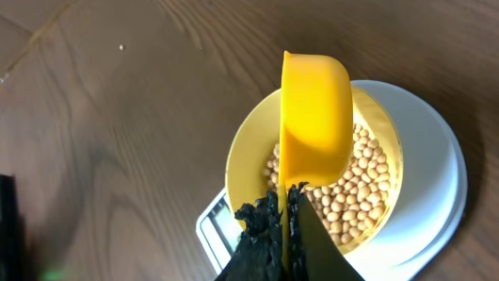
The breadth of the scoop located at (313, 127) is about 3 centimeters.
The object referred to as the scoop located at (313, 127) is roughly 6 centimeters long.
In the depth comparison of the scoop located at (313, 127) and the scale located at (443, 207), the closer one is the scoop.
The straight-line distance between the scoop located at (313, 127) and the bowl located at (249, 147) is 11 centimeters.
